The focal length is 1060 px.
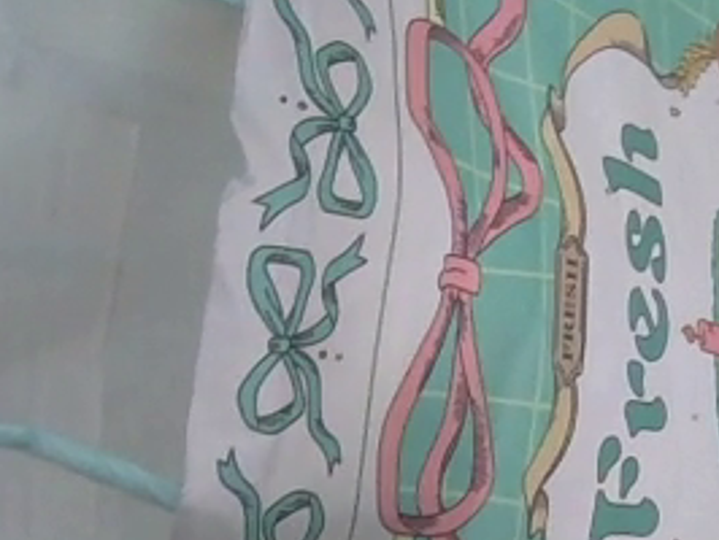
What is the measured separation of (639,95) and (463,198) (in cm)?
6.5

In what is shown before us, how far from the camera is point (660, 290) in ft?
0.689

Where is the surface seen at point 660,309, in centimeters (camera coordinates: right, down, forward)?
(6.0, 0.8, 20.9)

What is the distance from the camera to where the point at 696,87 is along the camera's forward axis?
23.8 centimetres

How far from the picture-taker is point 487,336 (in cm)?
17.2

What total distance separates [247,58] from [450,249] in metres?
0.044

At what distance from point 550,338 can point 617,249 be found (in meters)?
0.029

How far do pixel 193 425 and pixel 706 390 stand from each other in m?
0.125

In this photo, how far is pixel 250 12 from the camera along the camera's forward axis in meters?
0.149

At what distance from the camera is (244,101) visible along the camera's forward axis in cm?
14.5

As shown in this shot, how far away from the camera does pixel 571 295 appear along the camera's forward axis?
188 mm

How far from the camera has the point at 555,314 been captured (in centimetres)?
18.5

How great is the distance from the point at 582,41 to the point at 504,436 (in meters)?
0.079

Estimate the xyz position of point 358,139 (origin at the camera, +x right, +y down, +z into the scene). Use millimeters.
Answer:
(0, -19, 157)

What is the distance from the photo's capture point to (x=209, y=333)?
5.50 inches

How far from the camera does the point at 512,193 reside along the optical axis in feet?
0.593

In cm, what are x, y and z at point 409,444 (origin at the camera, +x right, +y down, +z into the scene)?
(0.8, 2.7, 16.0)
